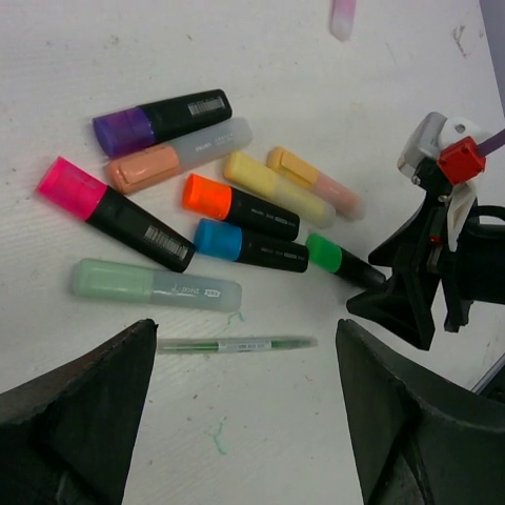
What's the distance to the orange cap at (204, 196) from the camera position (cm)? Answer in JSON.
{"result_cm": 29.4}
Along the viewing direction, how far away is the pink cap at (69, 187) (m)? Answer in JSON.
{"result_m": 0.239}
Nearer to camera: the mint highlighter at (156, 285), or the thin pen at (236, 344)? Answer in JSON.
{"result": "mint highlighter"}
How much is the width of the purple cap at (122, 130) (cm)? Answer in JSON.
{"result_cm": 3.6}
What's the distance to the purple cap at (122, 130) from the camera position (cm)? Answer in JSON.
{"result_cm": 26.1}
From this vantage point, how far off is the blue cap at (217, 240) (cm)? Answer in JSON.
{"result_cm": 29.7}
